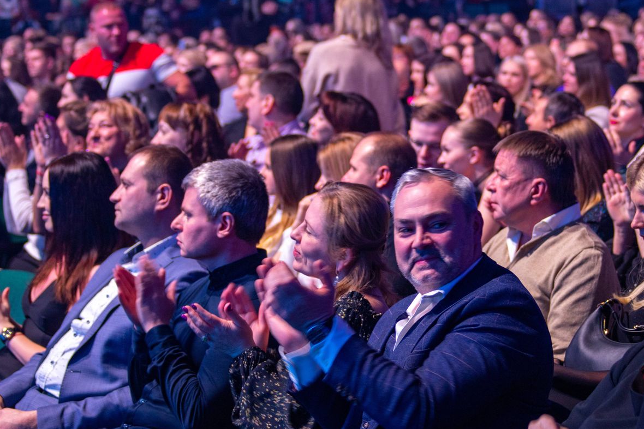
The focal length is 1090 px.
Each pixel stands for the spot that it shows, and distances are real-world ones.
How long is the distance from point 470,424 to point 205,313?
2.57 feet

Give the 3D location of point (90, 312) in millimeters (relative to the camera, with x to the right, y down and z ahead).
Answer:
(-760, 323, 3631)

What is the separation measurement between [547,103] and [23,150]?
8.92ft

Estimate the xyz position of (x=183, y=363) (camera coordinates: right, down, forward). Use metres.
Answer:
(-0.37, 0.40, 2.97)

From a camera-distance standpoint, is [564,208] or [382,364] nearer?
[382,364]

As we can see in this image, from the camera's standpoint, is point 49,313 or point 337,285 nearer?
point 337,285

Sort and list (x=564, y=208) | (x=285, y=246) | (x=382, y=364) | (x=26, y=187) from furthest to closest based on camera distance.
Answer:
(x=26, y=187) → (x=285, y=246) → (x=564, y=208) → (x=382, y=364)

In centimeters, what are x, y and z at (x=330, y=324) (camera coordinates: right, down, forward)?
(2, 23, 227)

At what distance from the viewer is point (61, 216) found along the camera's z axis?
4023 millimetres

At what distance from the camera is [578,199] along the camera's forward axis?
425cm

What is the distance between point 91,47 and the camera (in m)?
10.6

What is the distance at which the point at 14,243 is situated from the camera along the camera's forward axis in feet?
20.2

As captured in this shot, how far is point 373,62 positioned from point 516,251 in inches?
113

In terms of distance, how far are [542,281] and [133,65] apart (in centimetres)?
438

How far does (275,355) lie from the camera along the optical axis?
2.78 metres

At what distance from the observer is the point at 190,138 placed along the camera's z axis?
530 centimetres

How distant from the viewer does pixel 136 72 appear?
6986 mm

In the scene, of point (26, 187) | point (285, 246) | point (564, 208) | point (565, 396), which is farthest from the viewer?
point (26, 187)

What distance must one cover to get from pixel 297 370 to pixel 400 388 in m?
0.27

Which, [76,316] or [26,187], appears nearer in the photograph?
[76,316]

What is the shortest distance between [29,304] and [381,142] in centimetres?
144

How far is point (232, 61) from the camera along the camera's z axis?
29.5 feet

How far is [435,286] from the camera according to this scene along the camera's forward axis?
2485 millimetres
